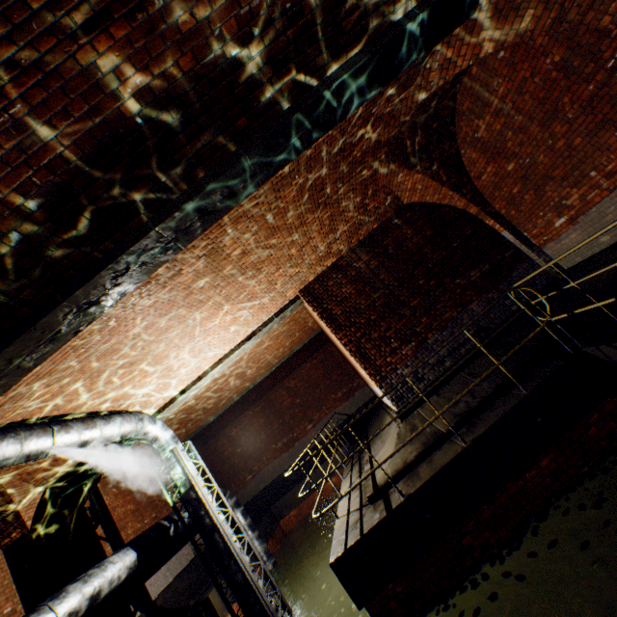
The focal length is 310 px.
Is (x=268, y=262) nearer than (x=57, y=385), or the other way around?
(x=57, y=385)

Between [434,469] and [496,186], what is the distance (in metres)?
6.19

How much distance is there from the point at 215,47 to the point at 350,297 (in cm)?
585

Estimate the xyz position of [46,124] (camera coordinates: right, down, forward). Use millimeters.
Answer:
(-2025, -1421, 2387)

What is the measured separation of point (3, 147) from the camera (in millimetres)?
2330

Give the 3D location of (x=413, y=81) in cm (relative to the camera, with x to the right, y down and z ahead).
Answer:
(160, -348, 473)

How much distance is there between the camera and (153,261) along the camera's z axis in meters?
3.69

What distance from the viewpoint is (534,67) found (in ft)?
15.8

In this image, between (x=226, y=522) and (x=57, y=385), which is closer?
(x=57, y=385)

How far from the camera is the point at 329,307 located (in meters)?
7.88

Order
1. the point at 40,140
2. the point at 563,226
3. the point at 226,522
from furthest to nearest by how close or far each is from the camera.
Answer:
the point at 226,522 > the point at 563,226 > the point at 40,140

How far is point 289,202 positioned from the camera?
5293mm

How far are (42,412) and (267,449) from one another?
43.1ft

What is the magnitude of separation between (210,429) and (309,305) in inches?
466

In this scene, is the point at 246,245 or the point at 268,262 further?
the point at 268,262

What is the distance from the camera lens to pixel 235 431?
683 inches

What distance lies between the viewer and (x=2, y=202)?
2.55 meters

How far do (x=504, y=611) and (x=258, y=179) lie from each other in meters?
6.59

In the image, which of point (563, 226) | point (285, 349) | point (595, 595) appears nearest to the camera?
point (595, 595)

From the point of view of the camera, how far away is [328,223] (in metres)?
6.87

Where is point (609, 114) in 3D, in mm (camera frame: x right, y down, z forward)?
(4345, -2802, 4449)

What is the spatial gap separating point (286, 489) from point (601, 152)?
633 inches

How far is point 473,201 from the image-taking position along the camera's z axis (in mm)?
7562
